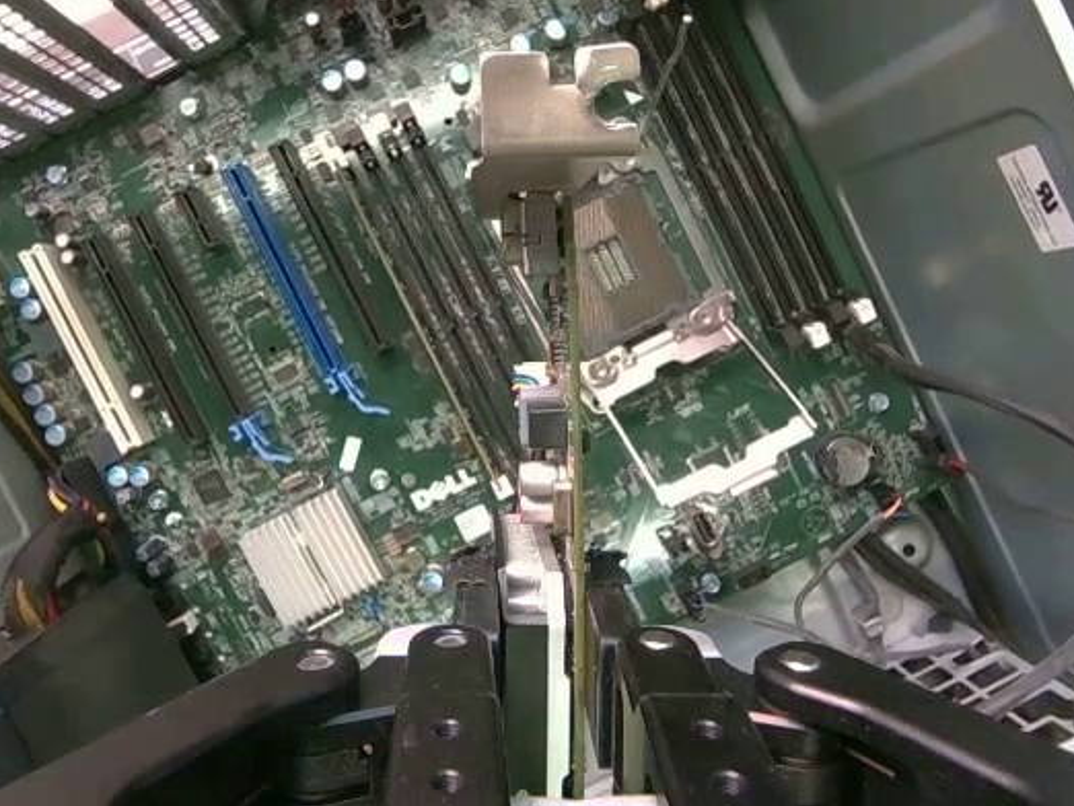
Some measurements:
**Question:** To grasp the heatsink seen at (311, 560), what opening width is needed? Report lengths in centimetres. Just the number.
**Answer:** 4.4

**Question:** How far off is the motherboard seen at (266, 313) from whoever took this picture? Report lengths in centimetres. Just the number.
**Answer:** 32.0

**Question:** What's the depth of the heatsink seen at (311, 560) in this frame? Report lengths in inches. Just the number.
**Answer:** 12.5

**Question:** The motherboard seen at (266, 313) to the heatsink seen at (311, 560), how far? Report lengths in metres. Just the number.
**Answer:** 0.099

